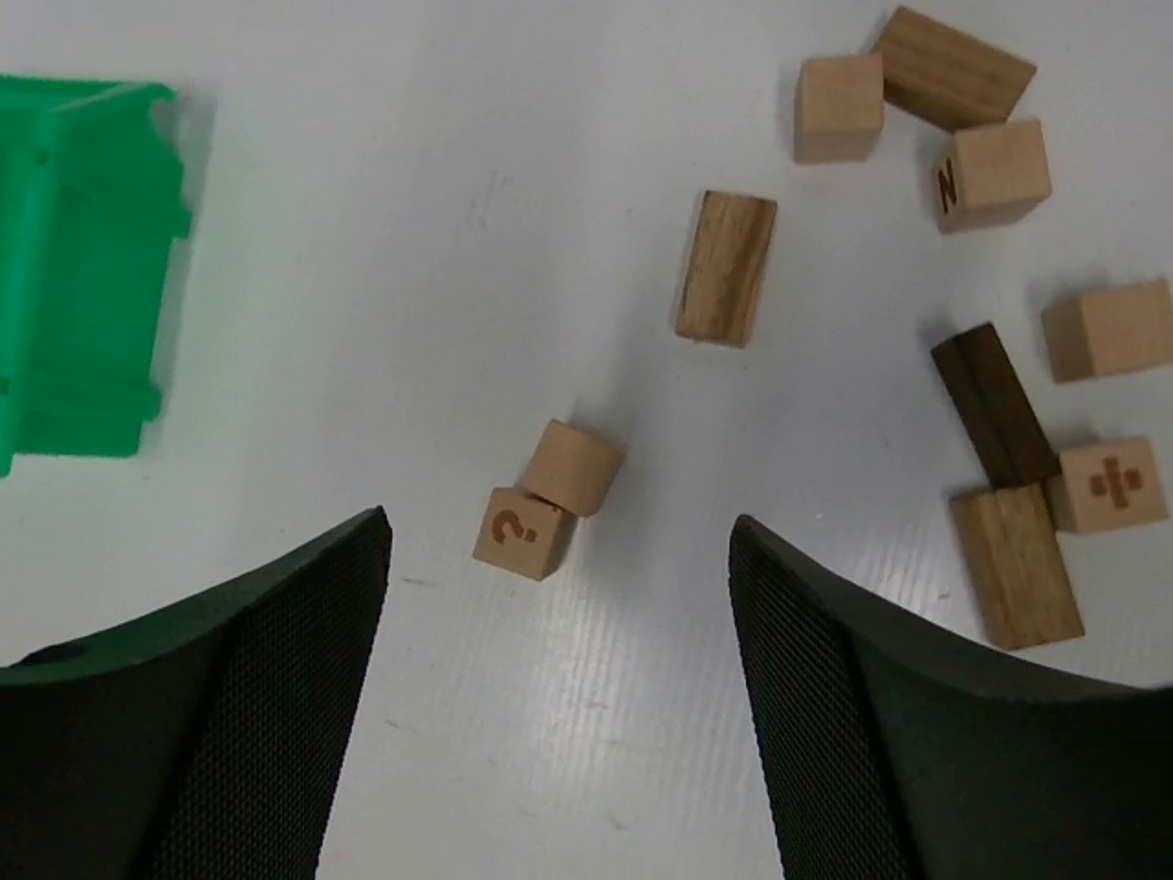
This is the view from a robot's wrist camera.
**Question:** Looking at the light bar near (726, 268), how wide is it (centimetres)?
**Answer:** Something like 3.0 centimetres.

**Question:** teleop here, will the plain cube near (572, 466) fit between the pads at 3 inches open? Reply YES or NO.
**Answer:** YES.

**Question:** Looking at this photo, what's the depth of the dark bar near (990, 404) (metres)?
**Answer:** It's roughly 0.258 metres from the lens.

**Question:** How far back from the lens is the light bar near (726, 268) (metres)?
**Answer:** Looks like 0.289 metres.

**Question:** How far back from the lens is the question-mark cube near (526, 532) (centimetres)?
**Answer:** Approximately 28.3 centimetres.

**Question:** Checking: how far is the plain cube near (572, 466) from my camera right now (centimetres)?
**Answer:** Close to 28.2 centimetres.

